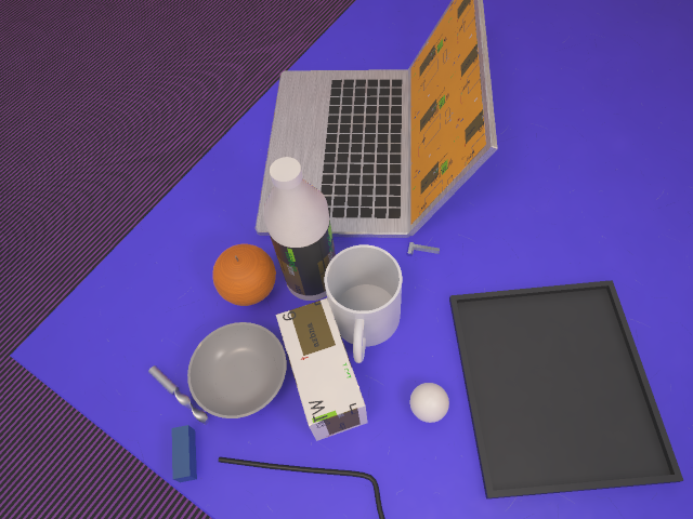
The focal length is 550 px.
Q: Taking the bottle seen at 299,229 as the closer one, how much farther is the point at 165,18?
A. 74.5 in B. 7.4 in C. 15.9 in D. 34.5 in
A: A
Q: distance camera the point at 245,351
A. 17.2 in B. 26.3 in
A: B
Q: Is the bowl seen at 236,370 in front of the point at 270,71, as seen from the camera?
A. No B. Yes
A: B
